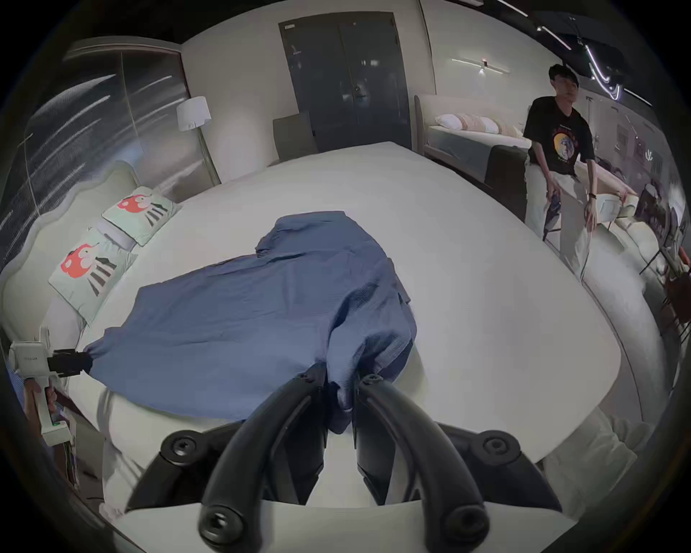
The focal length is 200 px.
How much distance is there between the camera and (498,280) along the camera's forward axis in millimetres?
258

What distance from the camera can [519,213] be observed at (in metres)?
1.064

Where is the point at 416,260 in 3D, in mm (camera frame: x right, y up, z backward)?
(113, 28, -314)

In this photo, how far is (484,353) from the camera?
7.60 inches

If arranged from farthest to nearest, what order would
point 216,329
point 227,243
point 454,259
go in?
point 227,243
point 454,259
point 216,329

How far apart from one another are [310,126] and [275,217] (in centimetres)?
156.7

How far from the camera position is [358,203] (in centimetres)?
48.4

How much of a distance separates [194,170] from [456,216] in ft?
8.971

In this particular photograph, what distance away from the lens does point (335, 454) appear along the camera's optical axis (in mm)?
150

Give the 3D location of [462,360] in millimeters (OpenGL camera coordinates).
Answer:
(132, -93, -195)

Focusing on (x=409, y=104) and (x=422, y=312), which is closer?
(x=422, y=312)

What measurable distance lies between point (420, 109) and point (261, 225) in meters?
2.744

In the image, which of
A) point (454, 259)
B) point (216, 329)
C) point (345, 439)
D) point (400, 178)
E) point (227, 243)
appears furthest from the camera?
point (400, 178)

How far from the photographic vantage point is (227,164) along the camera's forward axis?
2240 millimetres

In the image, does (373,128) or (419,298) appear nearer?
(419,298)

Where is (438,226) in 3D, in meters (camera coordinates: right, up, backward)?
(0.184, 0.102, -0.371)

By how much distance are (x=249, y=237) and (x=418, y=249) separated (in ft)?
1.268

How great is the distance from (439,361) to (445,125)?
2.776 meters

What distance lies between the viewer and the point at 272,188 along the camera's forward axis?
72.4cm

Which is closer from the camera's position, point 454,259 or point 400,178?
point 454,259

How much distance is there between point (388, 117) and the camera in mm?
2164

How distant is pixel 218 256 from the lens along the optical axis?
0.430m

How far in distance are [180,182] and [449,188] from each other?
8.040 feet
